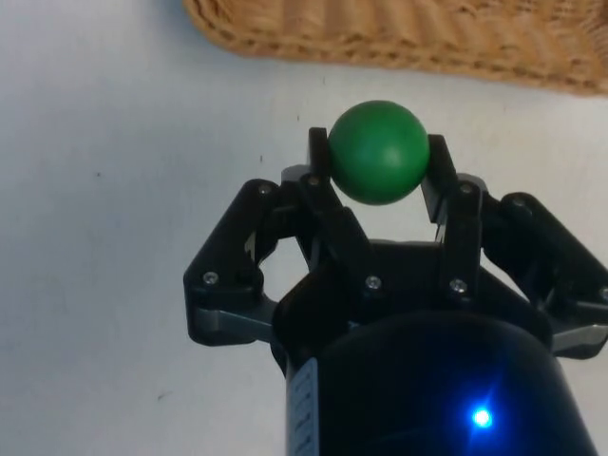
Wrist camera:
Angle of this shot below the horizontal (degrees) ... 60
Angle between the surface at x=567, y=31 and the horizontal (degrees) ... 55
